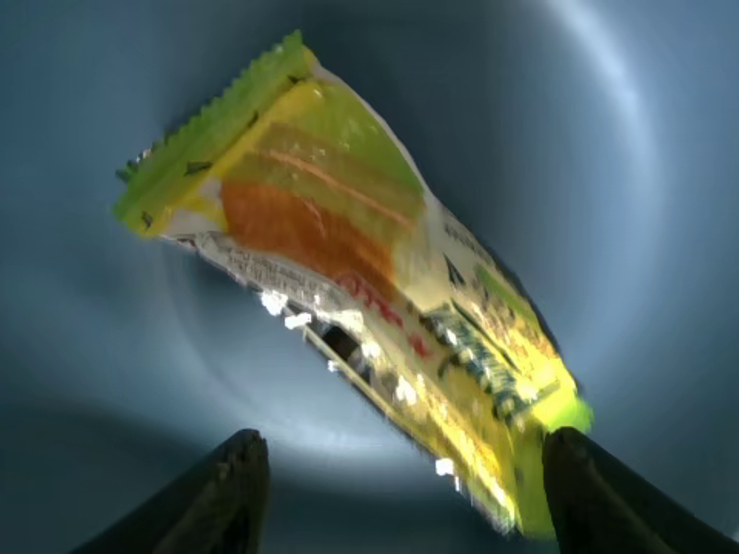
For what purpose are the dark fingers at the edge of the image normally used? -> They are normally used to grasp and hold objects.
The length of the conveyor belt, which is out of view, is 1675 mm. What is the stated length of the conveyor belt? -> 1675 mm
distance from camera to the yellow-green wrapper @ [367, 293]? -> 111 millimetres
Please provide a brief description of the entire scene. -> A shiny packet in yellow, green and orange lies diagonally on a smooth, blue-grey surface that appears curved. Two dark gripper fingers are visible at the lower edge of the image, and bright reflections appear on the packaging.
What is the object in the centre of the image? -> It is a shiny, sealed packet with printed packaging.
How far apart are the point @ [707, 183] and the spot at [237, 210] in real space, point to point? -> 118 millimetres
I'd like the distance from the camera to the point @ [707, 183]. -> 124 millimetres
